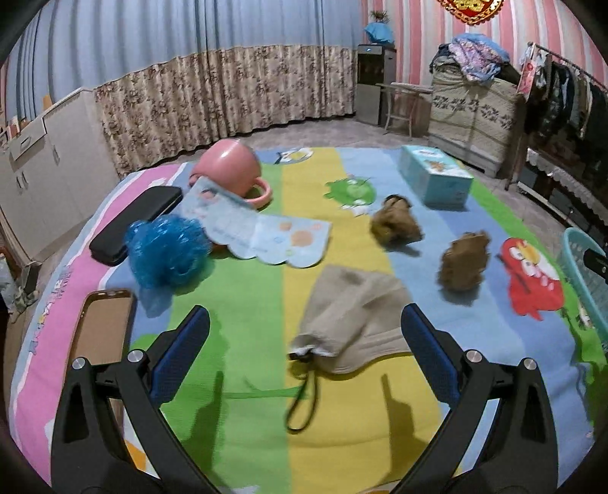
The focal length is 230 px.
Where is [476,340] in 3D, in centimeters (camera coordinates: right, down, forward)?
(13.3, 7.6, 13.2)

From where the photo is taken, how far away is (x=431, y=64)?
1436 millimetres

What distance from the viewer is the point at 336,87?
7.691ft

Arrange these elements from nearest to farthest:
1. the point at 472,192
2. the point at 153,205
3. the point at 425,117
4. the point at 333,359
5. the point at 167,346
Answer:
the point at 167,346 → the point at 333,359 → the point at 153,205 → the point at 472,192 → the point at 425,117

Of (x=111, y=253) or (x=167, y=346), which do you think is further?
(x=111, y=253)

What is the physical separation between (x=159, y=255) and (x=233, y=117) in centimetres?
228.7

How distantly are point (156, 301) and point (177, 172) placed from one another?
29.1 centimetres

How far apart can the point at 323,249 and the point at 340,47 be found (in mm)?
2945

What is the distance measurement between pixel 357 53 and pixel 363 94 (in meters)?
0.538

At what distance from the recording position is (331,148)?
16.09 inches

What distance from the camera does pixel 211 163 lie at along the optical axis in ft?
0.784

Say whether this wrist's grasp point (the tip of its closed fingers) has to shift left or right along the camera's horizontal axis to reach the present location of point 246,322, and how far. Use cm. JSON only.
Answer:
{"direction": "left", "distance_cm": 4.1}

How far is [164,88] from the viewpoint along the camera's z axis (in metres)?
1.422

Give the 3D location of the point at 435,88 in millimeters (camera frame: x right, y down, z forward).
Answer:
(1172, -1359, 1507)

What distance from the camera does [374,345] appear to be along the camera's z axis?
0.455ft

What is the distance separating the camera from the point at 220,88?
1740 mm

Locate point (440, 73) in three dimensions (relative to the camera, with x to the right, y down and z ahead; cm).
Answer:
(118.2, -145.1, 136.1)

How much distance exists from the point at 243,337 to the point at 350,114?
318.2cm

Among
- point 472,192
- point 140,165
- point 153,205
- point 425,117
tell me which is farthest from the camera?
point 425,117

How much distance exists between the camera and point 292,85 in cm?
213.0

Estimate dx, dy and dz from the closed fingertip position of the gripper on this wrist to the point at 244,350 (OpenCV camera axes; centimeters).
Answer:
(-3.9, 3.9, 1.3)

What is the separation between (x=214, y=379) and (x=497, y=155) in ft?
7.188

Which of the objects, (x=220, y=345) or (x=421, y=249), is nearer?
(x=220, y=345)

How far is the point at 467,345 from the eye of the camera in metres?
0.131

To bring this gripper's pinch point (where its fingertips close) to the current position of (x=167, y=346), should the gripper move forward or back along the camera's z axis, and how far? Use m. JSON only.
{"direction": "back", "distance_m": 0.060}

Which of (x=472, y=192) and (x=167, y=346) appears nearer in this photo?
(x=167, y=346)

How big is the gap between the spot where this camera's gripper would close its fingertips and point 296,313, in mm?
40
